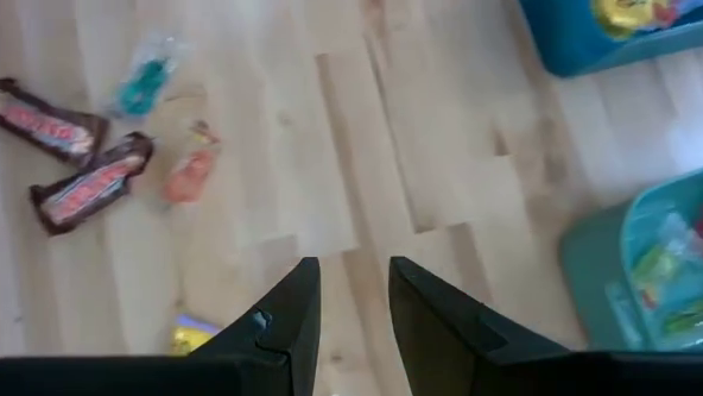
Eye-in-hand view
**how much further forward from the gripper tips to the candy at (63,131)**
17.6 cm

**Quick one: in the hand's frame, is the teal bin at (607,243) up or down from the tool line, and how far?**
Down by 4.3 cm

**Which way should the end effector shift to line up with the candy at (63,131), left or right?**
Left

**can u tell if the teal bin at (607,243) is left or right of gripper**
Right

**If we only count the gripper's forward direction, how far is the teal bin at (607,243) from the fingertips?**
11.5 cm

